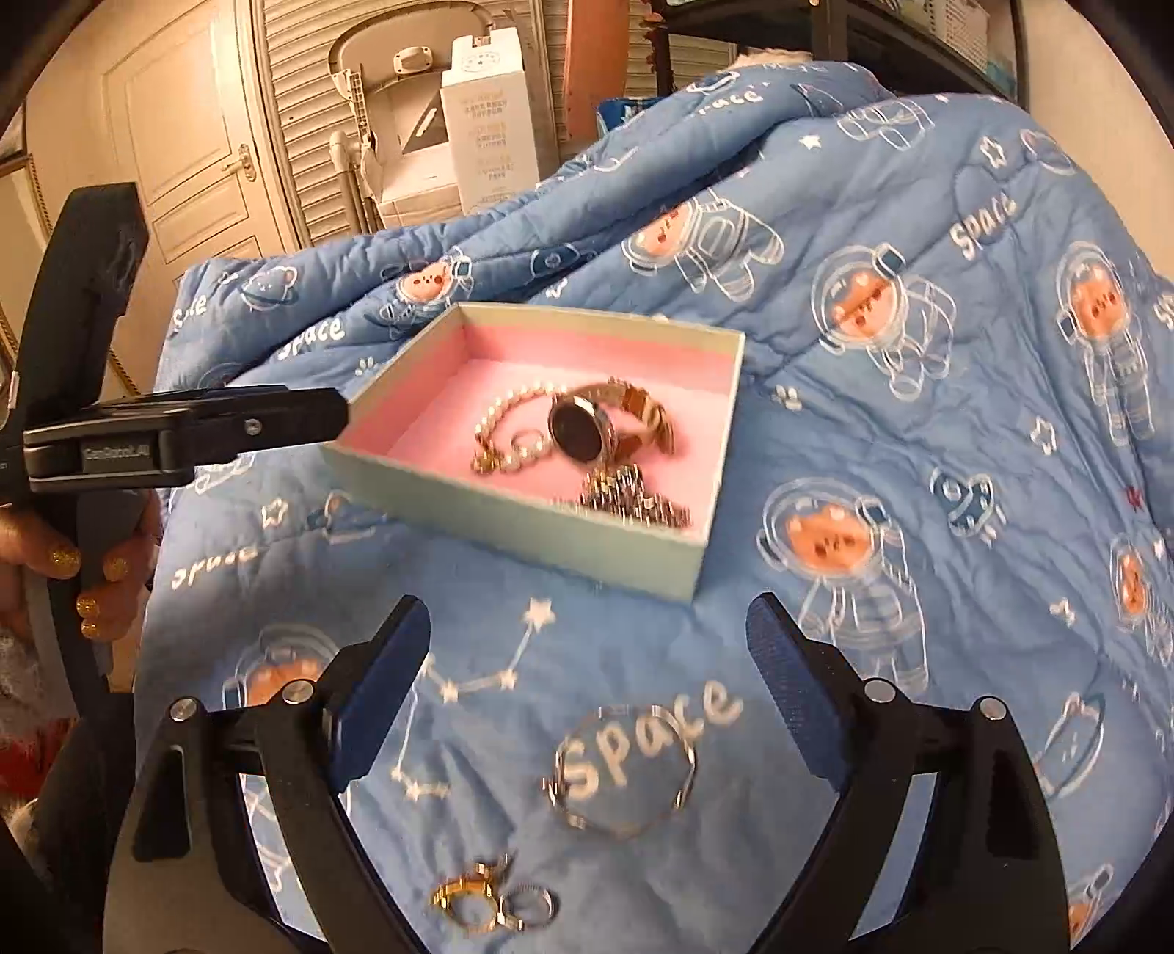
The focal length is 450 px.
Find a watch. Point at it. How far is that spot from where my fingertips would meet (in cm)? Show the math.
Where the fingertips would meet: pixel (589, 598), depth ≈ 12.9 cm
Watch: pixel (580, 425), depth ≈ 23.0 cm
Forward = object depth - fingertip depth = 23.0 - 12.9 = 10.1 cm
Right of the fingertips ≈ -0.4 cm
Down from the fingertips ≈ -6.1 cm
Total distance = √(forward² + right² + down²) = √(10.1² + (-0.4)² + (-6.1)²) = 11.8 cm
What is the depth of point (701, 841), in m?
0.12
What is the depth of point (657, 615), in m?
0.18
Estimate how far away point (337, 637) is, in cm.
17.8
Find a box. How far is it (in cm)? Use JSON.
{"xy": [495, 508], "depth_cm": 18.2}
